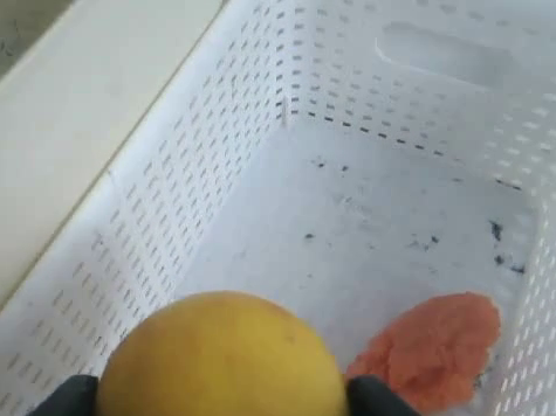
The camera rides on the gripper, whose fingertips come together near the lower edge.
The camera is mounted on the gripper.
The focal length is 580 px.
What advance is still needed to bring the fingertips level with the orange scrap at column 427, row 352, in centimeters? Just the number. 7
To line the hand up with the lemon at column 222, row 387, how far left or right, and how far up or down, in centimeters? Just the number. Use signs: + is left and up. (0, 2)
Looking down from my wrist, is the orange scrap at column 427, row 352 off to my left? No
